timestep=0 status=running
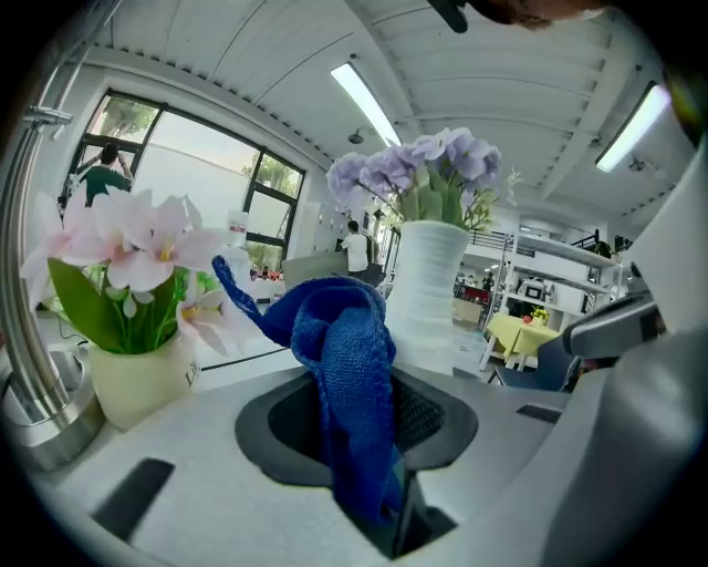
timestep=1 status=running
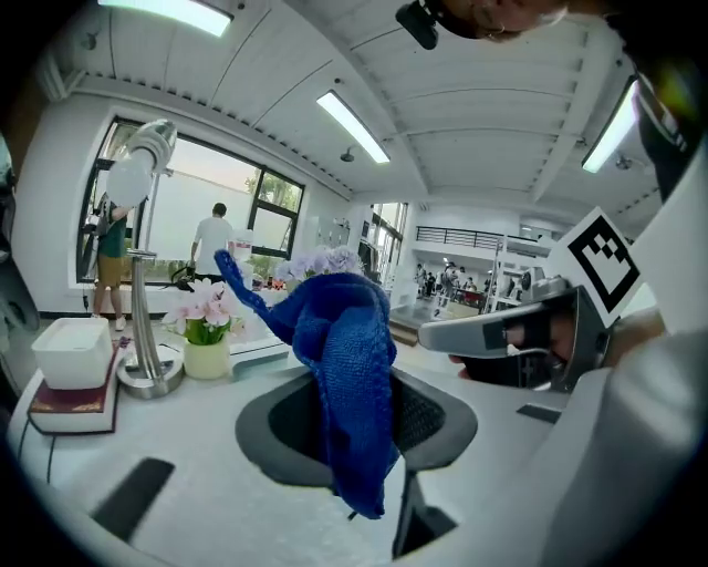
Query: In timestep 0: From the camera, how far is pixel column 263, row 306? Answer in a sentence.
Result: Relative to the camera, pixel column 263, row 306 sits at a depth of 242 cm.
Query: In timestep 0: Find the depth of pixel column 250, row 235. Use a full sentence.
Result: The camera's distance to pixel column 250, row 235 comes out to 246 cm.
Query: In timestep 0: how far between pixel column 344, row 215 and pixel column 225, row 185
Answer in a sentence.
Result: Pixel column 344, row 215 and pixel column 225, row 185 are 214 cm apart.
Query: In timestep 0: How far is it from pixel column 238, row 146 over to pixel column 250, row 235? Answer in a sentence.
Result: In the real scene, pixel column 238, row 146 and pixel column 250, row 235 are separated by 145 cm, point to point.
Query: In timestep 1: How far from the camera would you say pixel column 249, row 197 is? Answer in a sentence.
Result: The distance between the lens and pixel column 249, row 197 is 242 cm.
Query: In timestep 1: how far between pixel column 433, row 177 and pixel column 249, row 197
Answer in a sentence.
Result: The distance separating pixel column 433, row 177 and pixel column 249, row 197 is roughly 325 cm.
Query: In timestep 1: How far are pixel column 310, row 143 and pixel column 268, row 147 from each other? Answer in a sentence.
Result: distance from pixel column 310, row 143 to pixel column 268, row 147 is roughly 69 cm
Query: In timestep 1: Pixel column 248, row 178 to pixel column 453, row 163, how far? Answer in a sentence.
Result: A string stretched from pixel column 248, row 178 to pixel column 453, row 163 would measure 334 cm.
